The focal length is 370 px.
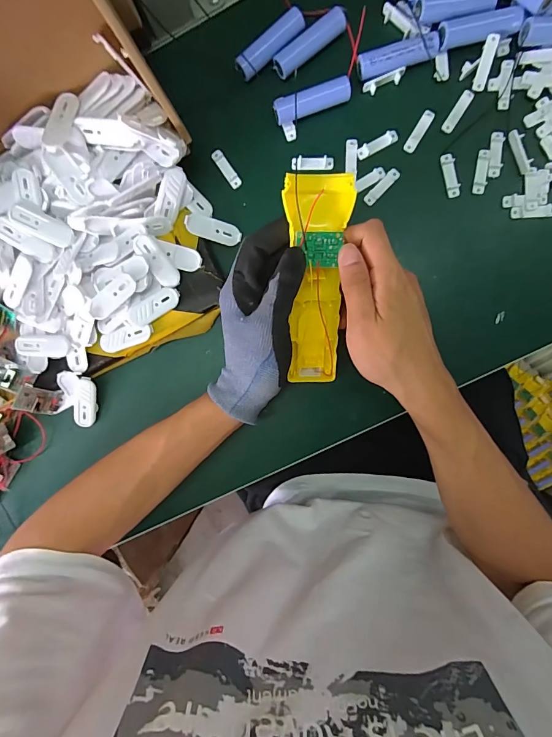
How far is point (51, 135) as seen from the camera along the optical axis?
276mm

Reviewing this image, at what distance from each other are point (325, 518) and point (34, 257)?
0.38m

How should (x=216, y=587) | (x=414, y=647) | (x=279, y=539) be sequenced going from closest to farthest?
(x=414, y=647), (x=216, y=587), (x=279, y=539)

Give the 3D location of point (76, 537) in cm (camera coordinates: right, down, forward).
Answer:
(-16.4, 13.9, 30.1)

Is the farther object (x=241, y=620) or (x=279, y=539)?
(x=279, y=539)

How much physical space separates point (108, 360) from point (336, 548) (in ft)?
0.96

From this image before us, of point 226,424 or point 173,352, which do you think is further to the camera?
point 173,352

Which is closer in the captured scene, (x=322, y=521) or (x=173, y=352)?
(x=173, y=352)

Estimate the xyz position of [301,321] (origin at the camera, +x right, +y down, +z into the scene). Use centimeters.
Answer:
(2.1, -4.0, 30.8)

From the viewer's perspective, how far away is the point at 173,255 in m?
0.32

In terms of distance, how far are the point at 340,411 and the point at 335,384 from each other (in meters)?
0.03

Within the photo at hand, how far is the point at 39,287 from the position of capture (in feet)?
1.04

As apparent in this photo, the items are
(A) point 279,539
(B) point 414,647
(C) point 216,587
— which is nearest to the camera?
(B) point 414,647

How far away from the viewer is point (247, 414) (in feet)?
0.97

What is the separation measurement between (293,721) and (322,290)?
291mm

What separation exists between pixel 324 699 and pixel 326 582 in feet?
0.31

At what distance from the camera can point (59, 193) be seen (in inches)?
11.63

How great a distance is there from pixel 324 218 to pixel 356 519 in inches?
12.32

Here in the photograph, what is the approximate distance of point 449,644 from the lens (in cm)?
27.3

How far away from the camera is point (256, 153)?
0.33 metres

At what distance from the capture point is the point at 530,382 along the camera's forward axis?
3.292 ft

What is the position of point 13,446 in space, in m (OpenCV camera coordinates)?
(-0.255, 0.076, 0.354)

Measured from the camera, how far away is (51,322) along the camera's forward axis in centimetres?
32.2
